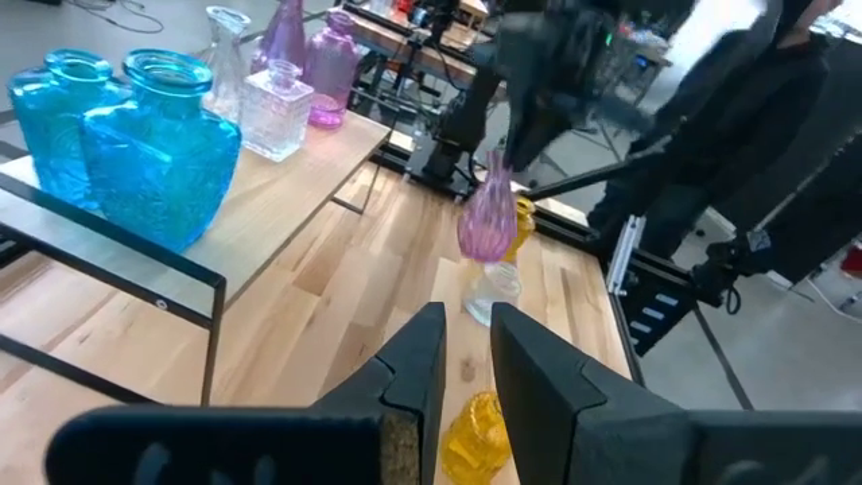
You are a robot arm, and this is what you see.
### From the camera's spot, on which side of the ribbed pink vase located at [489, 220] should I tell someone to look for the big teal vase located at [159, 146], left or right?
left

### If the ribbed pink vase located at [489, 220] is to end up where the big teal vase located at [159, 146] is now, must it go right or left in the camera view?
left

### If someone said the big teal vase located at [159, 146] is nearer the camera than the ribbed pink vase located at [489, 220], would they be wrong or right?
right

